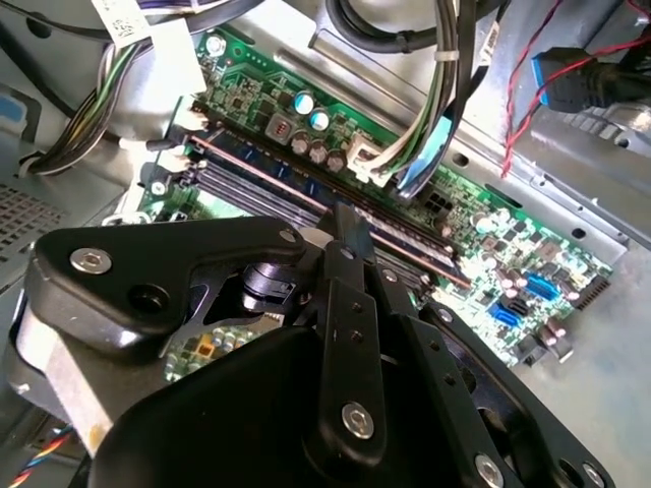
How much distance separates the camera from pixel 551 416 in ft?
0.301

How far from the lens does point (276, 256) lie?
10.4 cm

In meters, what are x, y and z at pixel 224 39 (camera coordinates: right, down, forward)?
(-0.042, -0.086, 0.168)

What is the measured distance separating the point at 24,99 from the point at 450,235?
218mm

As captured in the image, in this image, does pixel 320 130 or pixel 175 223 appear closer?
pixel 175 223

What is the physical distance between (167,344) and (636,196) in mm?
142

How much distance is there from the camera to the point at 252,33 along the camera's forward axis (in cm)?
17.3

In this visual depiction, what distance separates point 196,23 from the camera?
14.1 centimetres

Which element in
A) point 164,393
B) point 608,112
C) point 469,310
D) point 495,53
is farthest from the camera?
point 469,310

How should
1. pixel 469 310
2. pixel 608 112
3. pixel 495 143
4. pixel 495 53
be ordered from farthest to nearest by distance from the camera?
pixel 469 310 > pixel 495 143 > pixel 495 53 > pixel 608 112

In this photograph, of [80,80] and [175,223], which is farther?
[80,80]

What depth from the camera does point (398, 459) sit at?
67 mm

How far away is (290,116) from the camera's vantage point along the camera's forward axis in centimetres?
18.1

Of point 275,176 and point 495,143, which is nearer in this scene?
point 275,176

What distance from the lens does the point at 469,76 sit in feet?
0.466

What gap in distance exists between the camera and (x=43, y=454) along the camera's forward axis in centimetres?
16.7

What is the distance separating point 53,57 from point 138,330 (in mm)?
176

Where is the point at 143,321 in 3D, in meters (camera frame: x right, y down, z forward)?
(-0.029, 0.013, 0.065)

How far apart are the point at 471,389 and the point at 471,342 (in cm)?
1.3

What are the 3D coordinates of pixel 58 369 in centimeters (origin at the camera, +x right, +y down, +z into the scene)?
(-4.4, 2.1, 6.6)

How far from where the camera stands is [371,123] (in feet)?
0.608

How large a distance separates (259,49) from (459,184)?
0.113 meters

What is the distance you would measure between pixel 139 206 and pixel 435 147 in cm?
14.7
